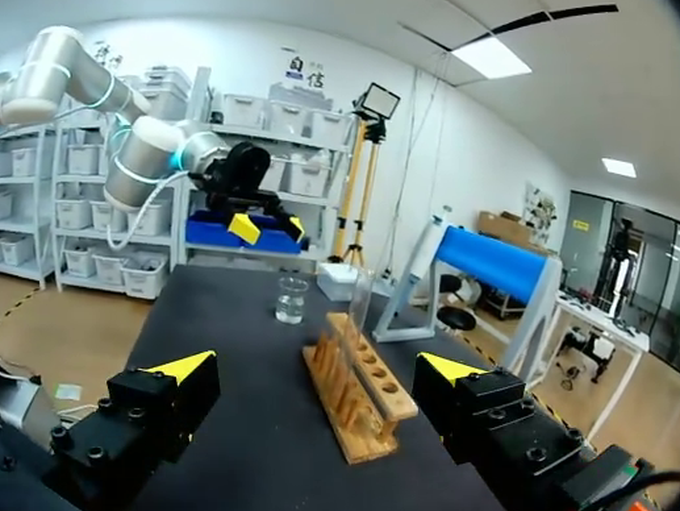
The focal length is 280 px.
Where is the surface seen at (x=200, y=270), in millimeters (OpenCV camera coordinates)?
(-414, 44, 752)

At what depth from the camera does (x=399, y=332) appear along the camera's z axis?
1.961ft

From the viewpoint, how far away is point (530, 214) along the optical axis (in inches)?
148.24

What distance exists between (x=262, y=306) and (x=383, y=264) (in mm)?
2444

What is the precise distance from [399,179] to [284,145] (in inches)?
49.26

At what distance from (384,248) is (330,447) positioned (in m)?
2.71

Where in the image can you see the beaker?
[291, 300]

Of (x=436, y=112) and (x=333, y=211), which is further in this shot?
(x=436, y=112)

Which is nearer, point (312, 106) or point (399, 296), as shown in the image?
point (399, 296)

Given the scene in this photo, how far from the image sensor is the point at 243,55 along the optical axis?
75.94 inches

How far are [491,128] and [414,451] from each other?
156.14 inches

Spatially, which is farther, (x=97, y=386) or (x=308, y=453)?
(x=97, y=386)

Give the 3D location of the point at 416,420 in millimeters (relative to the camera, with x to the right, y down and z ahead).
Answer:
(117, 242, 348)

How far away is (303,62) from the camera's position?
213.2cm

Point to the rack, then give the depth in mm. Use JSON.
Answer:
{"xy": [358, 398], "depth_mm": 290}

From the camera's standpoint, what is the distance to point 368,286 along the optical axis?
0.31m

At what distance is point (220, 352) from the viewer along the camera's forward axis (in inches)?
16.54

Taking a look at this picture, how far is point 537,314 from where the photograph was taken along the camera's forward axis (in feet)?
0.96

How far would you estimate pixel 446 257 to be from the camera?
0.48 meters
